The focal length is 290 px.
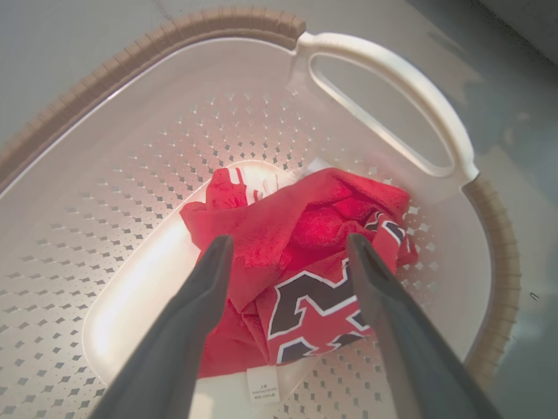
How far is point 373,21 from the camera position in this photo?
1.048 feet

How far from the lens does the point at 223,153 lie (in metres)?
0.234

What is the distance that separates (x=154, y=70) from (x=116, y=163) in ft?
0.201

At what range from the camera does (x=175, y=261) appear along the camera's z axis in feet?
0.909

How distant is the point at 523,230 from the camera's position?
28.5 centimetres

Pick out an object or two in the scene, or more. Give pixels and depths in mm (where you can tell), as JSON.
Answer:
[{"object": "basket", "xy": [69, 233], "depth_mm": 179}, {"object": "clothing", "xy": [307, 233]}]

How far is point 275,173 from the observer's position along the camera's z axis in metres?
0.254

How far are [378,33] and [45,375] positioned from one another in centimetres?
44.3

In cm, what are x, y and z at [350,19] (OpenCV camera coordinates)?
(8.5, -22.7, 32.6)

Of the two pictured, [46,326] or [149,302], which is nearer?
[46,326]

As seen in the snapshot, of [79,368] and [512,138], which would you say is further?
[512,138]

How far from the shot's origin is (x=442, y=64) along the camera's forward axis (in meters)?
0.306

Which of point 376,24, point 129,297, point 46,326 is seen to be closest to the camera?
point 46,326

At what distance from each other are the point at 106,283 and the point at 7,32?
1.089 feet

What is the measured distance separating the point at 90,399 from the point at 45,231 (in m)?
0.150

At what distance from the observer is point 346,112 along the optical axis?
14.9 cm

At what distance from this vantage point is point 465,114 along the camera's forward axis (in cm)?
29.9

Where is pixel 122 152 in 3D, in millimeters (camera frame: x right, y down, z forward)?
(-89, -32, 166)
